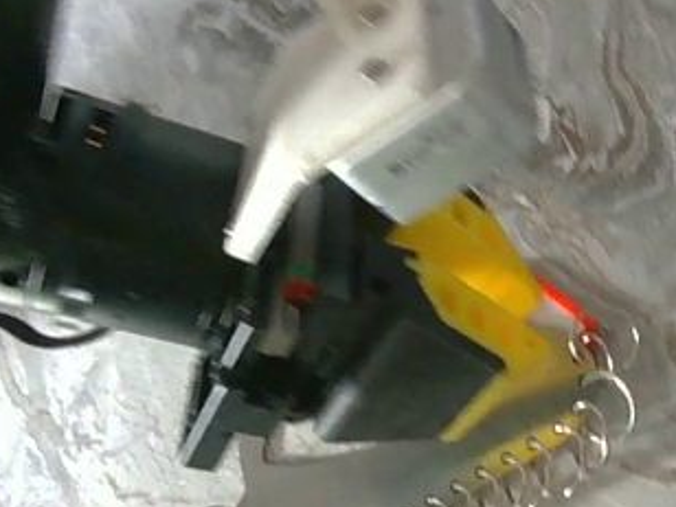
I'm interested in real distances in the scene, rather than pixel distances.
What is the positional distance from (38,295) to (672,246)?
203mm

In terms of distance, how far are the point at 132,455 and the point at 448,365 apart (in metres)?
0.192

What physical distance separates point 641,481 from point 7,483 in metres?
0.275

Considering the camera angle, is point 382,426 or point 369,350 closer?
point 369,350

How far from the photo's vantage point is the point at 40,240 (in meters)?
0.202

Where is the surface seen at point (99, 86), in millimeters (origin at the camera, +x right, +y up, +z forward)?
(-129, 92, 486)

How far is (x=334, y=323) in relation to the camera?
204 mm

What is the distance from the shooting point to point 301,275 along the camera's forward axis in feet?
0.658

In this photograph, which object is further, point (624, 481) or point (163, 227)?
point (624, 481)

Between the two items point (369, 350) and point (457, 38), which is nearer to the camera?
point (457, 38)

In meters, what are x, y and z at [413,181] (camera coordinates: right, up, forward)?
(0.016, 0.015, 0.182)

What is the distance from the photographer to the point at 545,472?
0.912 ft

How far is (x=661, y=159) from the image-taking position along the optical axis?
0.304 m

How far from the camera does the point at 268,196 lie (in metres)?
0.192

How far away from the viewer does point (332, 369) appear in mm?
225

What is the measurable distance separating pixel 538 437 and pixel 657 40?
163 mm

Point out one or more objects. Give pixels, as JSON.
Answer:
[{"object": "keyring", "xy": [369, 490]}]

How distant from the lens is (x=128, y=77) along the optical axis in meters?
0.478
